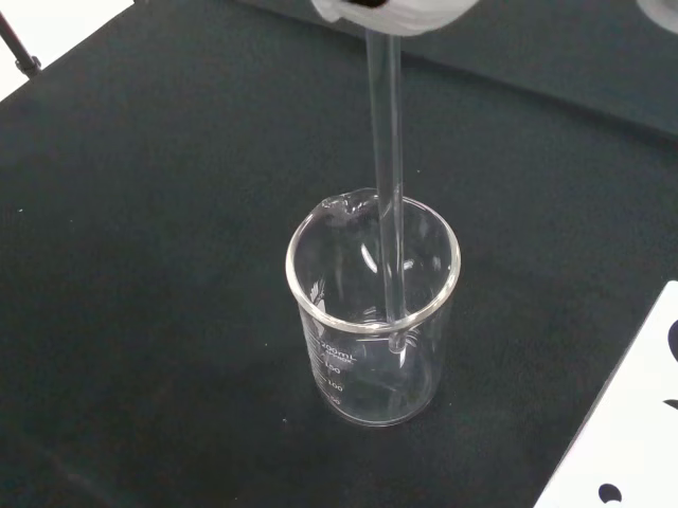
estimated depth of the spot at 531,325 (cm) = 34.7
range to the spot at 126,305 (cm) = 37.0
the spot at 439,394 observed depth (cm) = 32.7
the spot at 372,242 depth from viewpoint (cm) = 29.4
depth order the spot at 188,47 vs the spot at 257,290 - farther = spot at 188,47
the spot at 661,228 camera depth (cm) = 38.3
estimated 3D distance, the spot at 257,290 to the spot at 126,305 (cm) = 7.5
